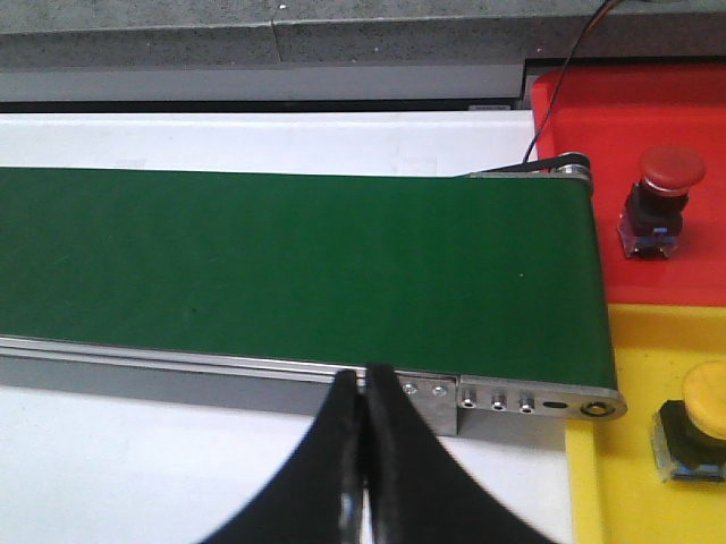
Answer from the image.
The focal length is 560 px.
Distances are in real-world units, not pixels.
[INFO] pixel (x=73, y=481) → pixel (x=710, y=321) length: 0.398 m
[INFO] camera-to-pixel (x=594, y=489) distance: 0.279 m
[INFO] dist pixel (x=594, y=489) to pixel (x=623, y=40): 0.353 m
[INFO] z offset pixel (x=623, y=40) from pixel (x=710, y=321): 0.118 m
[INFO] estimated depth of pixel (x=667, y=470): 0.293 m
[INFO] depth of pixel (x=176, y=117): 0.588 m
